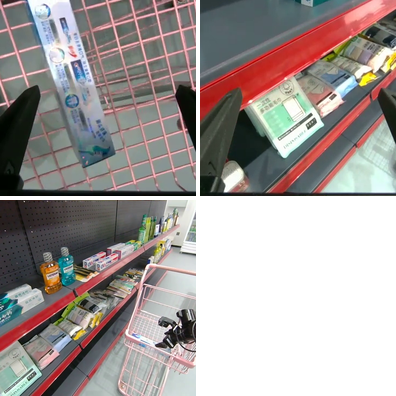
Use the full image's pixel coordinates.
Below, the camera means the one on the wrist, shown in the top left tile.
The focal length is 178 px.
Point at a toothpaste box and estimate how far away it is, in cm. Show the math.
Location: (75, 86)
Edge pixels: (55, 84), (91, 73)
Size in the image = sqrt((91 - 55)^2 + (84 - 73)^2) = 38 px
Actual size: about 3.2 cm
Depth = focal length * actual size / size in the image = 178 * 3.2 / 38 = 15.0 cm
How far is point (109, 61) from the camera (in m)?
0.78
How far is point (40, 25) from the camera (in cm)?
14.2
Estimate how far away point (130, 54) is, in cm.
77.9
